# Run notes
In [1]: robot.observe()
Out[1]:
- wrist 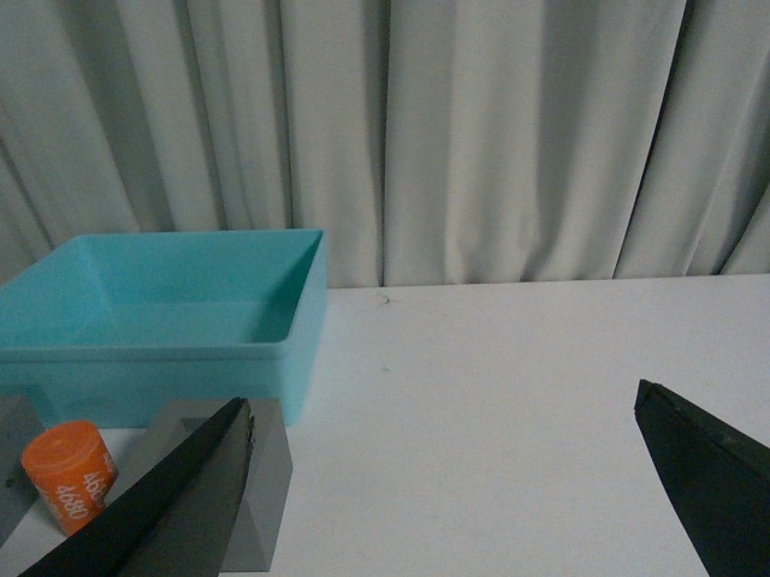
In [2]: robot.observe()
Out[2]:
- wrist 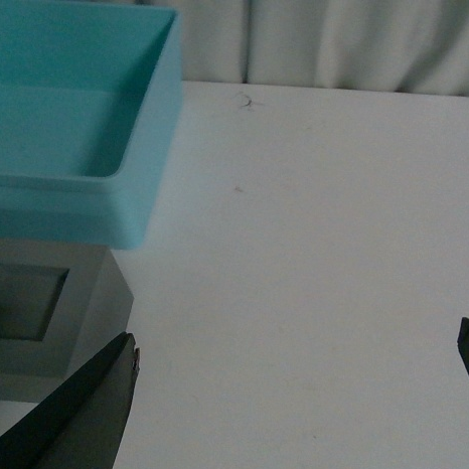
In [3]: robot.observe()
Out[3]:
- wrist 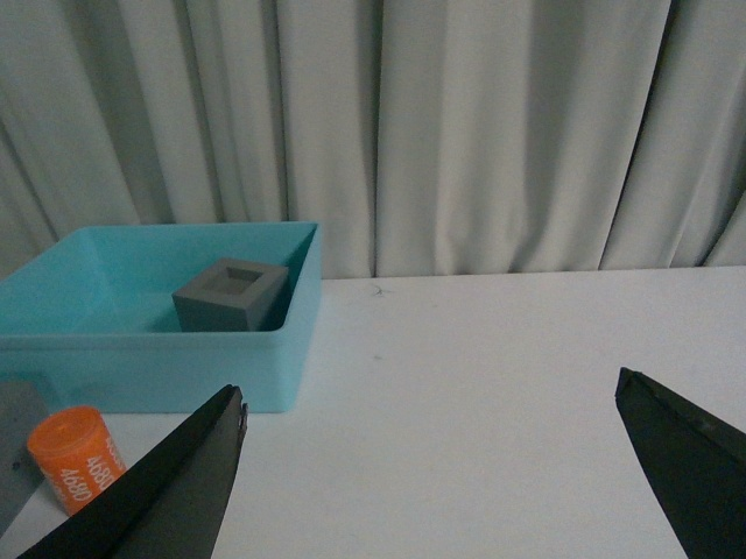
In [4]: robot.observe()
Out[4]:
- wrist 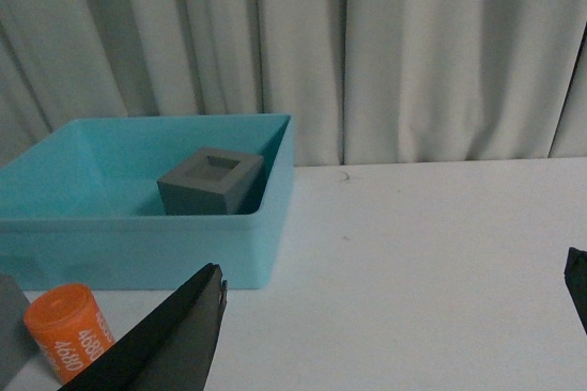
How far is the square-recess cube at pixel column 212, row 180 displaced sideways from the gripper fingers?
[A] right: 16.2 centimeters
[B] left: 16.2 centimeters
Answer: B
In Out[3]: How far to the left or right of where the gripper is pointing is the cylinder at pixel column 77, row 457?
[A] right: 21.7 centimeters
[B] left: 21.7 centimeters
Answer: B
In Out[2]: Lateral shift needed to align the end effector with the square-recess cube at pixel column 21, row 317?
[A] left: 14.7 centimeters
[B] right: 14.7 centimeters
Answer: A
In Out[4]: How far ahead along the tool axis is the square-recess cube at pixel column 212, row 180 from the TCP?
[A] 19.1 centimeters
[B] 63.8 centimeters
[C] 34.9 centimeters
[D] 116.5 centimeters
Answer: C
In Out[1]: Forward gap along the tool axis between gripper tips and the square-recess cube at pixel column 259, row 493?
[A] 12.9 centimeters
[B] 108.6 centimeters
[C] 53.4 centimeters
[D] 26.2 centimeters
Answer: A
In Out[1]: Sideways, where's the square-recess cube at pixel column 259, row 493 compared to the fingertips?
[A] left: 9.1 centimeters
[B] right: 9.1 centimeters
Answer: A
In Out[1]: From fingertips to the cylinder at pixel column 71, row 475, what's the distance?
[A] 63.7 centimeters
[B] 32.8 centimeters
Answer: B
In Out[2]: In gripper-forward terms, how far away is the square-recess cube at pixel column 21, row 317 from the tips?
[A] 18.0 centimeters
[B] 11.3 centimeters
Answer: B
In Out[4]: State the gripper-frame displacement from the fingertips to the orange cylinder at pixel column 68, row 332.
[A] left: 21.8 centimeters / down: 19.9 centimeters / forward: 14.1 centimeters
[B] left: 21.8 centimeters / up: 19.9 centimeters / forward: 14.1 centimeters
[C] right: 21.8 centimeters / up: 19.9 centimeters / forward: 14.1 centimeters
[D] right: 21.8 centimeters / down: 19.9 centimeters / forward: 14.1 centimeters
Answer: A
